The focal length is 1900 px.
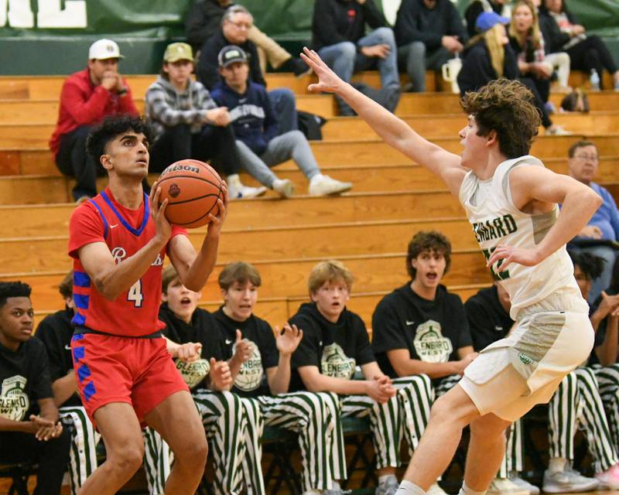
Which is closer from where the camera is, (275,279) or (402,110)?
(275,279)

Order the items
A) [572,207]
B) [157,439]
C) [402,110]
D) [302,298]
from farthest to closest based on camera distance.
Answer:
[402,110]
[302,298]
[157,439]
[572,207]

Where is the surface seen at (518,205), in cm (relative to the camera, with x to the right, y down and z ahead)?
(81, -16, 740)

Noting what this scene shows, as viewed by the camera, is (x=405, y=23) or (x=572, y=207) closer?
(x=572, y=207)

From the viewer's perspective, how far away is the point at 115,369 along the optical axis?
25.5ft

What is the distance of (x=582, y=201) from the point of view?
6957mm

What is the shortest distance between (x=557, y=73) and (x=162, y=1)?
397 centimetres

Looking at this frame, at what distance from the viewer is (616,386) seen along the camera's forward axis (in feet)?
36.7

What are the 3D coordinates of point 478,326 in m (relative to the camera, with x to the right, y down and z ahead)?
(1.02, 0.48, 11.47)

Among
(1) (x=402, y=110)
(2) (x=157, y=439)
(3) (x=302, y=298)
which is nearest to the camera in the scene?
(2) (x=157, y=439)

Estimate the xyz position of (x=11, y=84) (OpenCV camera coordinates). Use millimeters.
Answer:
(-2483, -1359, 15839)

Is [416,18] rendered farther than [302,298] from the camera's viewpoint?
Yes

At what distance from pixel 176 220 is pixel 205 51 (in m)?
7.65

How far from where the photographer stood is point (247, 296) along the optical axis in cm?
1044

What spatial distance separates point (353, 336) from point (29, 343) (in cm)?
208

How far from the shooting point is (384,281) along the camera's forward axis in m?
13.2

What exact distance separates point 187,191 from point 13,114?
7.87 m

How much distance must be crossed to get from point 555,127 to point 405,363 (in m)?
6.52

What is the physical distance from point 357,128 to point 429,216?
1.93 meters

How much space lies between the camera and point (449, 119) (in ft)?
55.1

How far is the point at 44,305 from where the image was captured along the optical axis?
11873 mm

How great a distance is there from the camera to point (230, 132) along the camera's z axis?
44.9 ft

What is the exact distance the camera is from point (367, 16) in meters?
17.7
